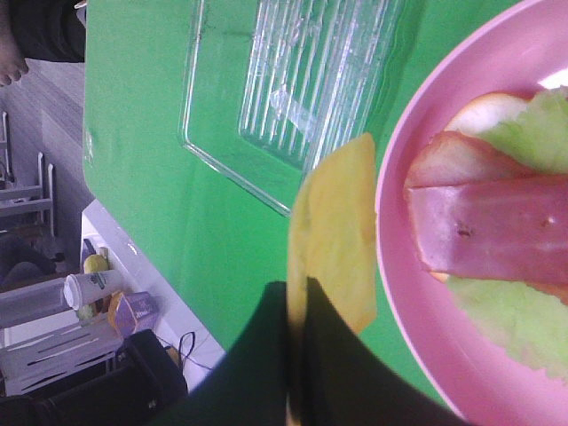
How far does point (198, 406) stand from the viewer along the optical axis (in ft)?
0.216

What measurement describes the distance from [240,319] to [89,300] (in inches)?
32.58

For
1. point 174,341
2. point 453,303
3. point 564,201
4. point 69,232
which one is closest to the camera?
point 564,201

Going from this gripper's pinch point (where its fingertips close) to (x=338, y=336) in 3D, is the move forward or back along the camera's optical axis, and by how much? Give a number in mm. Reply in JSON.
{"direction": "back", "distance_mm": 34}

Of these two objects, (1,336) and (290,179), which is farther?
(1,336)

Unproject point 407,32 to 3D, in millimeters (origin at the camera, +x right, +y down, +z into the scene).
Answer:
(67, -89, 242)

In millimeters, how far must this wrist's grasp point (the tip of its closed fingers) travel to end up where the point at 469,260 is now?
109

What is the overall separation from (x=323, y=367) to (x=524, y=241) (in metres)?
0.136

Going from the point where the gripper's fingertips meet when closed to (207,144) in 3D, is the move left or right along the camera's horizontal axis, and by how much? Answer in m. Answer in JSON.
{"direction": "left", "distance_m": 0.068}

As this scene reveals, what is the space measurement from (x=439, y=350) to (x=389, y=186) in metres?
0.086

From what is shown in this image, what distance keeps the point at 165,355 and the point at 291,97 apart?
0.321 metres

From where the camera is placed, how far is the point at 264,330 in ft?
0.296

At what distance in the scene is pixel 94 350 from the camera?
106.1 centimetres

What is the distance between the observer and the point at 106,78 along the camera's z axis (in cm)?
52.6

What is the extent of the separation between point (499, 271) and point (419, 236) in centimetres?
3.6

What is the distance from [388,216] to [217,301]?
0.238 meters

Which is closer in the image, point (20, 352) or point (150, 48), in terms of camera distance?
point (150, 48)

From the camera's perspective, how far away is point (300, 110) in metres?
0.305

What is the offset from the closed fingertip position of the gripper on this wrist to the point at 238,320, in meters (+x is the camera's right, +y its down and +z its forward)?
(-0.041, 0.080, 0.279)

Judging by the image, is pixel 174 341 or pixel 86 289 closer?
pixel 174 341

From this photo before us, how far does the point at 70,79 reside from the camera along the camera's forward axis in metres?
2.294

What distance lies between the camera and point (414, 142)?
0.736ft

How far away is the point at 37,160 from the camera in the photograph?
2884 millimetres

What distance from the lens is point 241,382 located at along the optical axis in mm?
73

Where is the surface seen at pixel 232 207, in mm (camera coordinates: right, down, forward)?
(-44, 9, 380)

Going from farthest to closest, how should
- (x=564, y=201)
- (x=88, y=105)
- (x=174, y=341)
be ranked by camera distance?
1. (x=174, y=341)
2. (x=88, y=105)
3. (x=564, y=201)

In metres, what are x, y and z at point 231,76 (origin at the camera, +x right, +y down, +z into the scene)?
(-0.042, -0.096, 0.354)
